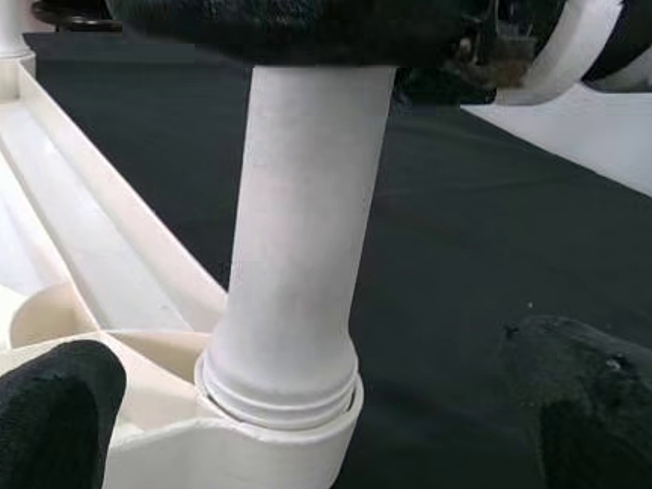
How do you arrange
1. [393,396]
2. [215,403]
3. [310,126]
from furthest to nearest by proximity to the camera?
[393,396] > [215,403] > [310,126]

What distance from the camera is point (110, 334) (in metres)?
0.216

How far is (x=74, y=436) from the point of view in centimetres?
7.5

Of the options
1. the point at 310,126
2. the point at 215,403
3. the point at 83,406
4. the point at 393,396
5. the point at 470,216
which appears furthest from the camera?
the point at 470,216

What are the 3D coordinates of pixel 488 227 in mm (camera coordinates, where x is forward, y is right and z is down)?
(451, 115, -12)

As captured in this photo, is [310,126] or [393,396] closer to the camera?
[310,126]

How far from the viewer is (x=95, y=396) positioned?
8.4 centimetres

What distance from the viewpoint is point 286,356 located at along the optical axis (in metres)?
0.186

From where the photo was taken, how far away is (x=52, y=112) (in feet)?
1.383

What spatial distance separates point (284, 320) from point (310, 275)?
1.8 cm

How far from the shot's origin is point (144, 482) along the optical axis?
181mm

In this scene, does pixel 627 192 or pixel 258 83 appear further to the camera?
pixel 627 192

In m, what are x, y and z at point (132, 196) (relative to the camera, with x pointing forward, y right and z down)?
(0.307, -0.098, -0.024)

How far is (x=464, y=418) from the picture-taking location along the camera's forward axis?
0.250 meters

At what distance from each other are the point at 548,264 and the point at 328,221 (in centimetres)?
28.5

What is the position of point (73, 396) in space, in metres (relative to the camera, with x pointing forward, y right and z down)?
(0.078, -0.033, 0.020)

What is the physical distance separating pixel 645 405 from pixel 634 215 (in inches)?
20.19

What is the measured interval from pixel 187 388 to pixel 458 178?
0.389 meters

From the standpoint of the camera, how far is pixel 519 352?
0.311 ft

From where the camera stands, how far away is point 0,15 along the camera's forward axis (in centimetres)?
46.1

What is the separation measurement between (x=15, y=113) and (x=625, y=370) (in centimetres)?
49.0

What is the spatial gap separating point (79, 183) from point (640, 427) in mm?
356

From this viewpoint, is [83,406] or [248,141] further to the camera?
[248,141]
